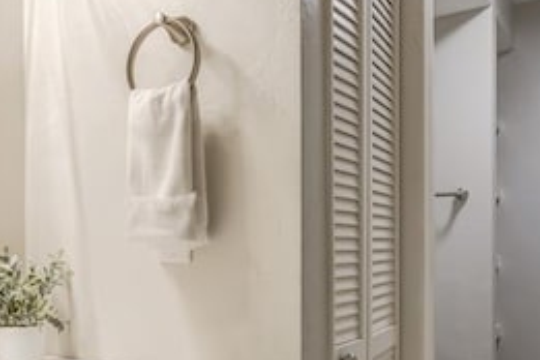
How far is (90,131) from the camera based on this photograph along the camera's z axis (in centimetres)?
146

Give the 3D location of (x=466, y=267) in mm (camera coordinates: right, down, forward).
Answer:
(853, 401, 2882)

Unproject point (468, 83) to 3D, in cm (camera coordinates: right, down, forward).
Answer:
(85, -41, 296)

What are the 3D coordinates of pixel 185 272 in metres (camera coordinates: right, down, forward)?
(-0.18, 0.20, 1.30)

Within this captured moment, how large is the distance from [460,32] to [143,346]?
2.24 m

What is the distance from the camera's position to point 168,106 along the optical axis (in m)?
1.27

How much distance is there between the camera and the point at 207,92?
1.31 m

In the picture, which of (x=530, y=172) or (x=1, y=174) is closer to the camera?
(x=1, y=174)

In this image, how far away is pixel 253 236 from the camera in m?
1.23

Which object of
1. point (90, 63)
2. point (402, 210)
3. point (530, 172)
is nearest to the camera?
point (90, 63)

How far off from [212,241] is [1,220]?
1.97 ft

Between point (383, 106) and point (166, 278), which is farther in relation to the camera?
point (383, 106)

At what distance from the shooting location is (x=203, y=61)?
4.32ft

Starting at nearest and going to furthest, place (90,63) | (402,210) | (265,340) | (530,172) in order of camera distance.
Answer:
1. (265,340)
2. (90,63)
3. (402,210)
4. (530,172)

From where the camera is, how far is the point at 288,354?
3.84ft

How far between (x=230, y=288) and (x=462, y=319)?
1895 millimetres

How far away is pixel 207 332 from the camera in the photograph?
1.26 m

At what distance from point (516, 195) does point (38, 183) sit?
267 centimetres

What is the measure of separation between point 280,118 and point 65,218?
2.01 feet

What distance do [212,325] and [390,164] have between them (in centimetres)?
74

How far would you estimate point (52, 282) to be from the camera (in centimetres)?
142

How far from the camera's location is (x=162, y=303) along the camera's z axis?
4.32ft
